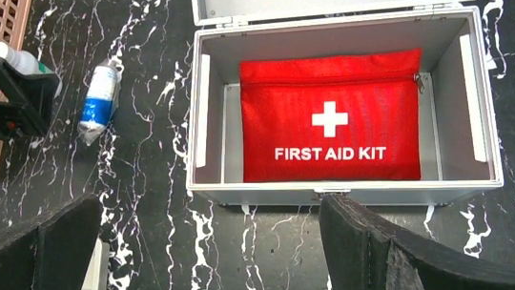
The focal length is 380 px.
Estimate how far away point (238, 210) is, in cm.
43.7
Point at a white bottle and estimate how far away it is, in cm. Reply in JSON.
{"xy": [22, 61], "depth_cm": 46.0}
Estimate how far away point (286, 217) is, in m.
0.42
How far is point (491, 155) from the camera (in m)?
0.29
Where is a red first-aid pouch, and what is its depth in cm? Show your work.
Position in the image: (325, 118)
Edge pixels: (243, 117), (418, 114)
Apparent size = sqrt((418 - 243)^2 + (117 - 114)^2) = 175 px
Real size: about 18.2 cm
Depth = focal length * real size / apparent size = 380 * 18.2 / 175 = 39.5 cm
